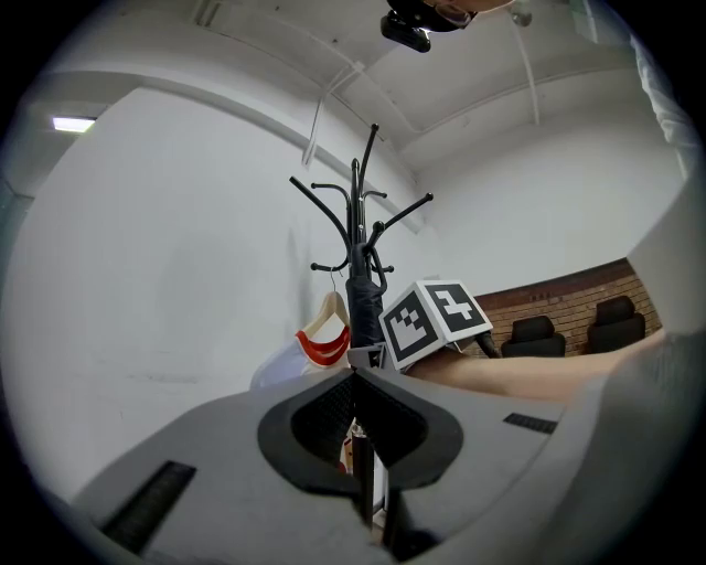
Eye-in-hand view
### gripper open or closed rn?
Looks closed, fingertips together

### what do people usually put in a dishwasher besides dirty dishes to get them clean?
Dishwasher detergent

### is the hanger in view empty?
No, there's a garment on it

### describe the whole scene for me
Fisheye view over a gripper with black fingers, facing a black coat rack in a white-walled room. A garment with a red neckline hangs from it on a wooden hanger, and a white cube with black square markers is next to a bare arm reaching in from the right. Two black seat backs stand in front of a brick-patterned wall on the right.

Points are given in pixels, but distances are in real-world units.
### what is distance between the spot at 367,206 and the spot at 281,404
1269 mm.

